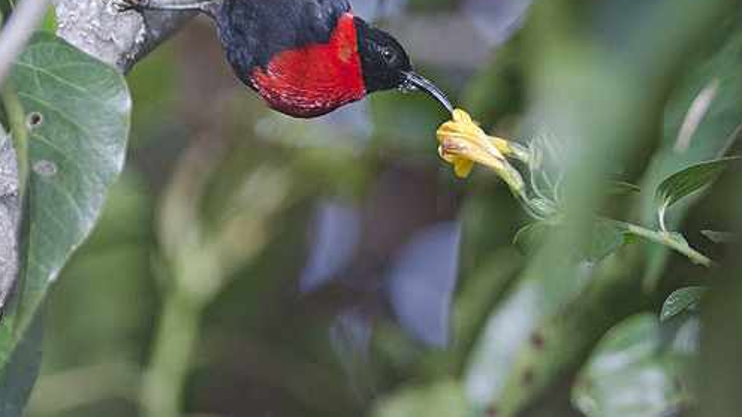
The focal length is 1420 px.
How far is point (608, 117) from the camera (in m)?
0.38
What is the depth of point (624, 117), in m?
0.38
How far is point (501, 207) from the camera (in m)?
0.64
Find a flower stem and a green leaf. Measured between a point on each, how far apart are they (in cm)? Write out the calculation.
Flower stem: at (666, 242), depth ≈ 47.7 cm
Green leaf: at (66, 150), depth ≈ 48.2 cm
Gap in the image plane ≈ 20.6 cm
Depth gap = 48.2 - 47.7 = 0.5 cm
Total distance = sqrt(gap in the image plane^2 + depth gap^2) = sqrt(20.6^2 + 0.5^2) = 20.6 cm
